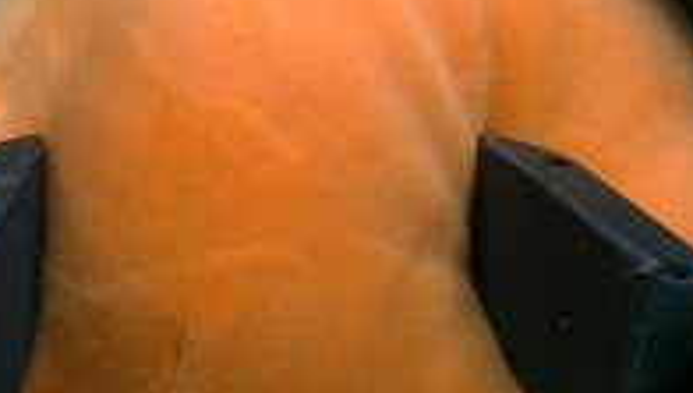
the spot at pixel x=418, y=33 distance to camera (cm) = 9
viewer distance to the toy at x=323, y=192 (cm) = 8
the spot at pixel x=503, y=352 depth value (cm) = 9
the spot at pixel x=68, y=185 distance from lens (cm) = 8
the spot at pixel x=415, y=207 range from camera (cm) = 9
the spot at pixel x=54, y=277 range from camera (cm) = 8
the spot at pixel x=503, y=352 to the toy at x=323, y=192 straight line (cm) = 3
